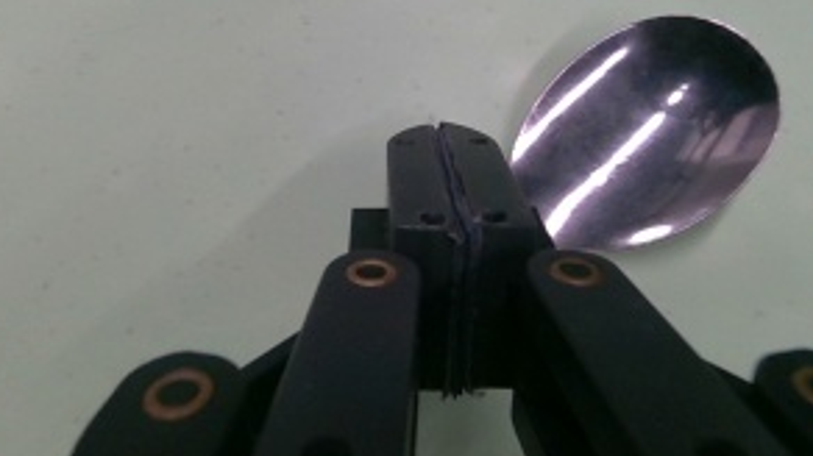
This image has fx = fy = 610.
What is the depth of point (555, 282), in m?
0.07
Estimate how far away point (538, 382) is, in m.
0.07
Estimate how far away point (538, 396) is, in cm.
7.2
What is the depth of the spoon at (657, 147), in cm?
12.0
